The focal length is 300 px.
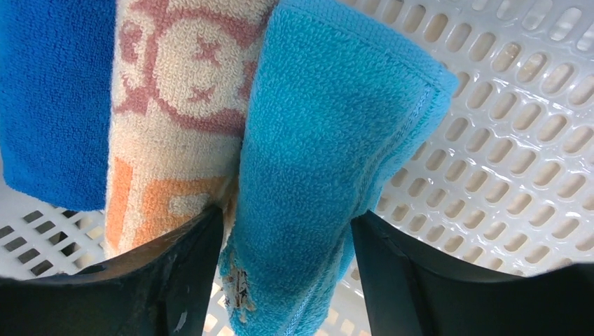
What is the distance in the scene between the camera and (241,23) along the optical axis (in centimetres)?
9.0

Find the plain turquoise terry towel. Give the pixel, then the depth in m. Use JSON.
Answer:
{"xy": [329, 140], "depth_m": 0.093}

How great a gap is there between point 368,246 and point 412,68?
0.066 m

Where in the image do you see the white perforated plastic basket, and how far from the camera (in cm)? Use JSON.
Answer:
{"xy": [504, 161], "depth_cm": 12.6}

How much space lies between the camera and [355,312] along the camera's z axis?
189 millimetres

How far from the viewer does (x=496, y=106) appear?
121 millimetres

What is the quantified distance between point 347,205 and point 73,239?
149 mm

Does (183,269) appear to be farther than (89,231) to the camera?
No

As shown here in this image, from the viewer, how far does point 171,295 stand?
0.275ft

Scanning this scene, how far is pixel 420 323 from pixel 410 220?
0.085 metres

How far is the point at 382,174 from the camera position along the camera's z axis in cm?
11.4

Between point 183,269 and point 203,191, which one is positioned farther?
point 203,191

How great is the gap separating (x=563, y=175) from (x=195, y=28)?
0.146 m

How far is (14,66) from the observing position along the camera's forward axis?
4.77 inches

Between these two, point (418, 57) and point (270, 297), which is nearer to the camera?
point (418, 57)

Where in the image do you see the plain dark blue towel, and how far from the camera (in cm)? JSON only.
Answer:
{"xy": [49, 97], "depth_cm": 12.4}

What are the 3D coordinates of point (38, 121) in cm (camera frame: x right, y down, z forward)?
(-11.1, -2.1, 12.9)

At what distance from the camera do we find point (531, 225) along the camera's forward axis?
0.424ft

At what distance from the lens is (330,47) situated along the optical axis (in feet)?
0.278

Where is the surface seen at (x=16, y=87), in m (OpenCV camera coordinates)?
(-0.117, -0.034, 0.124)
